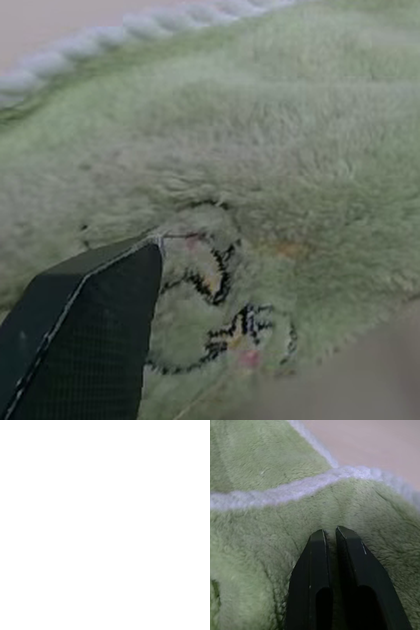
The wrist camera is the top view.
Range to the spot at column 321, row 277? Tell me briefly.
Roughly 5.0 in.

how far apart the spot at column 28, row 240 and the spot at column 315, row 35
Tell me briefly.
Around 3.6 in, point to point.

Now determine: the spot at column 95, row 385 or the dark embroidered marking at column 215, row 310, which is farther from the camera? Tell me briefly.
Looks like the dark embroidered marking at column 215, row 310.

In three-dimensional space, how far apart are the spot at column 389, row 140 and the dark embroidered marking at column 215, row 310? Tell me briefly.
The distance is about 2.1 in.

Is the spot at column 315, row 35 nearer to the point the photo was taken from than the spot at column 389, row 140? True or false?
false

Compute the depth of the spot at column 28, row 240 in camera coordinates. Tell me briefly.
It's about 4.5 in away.

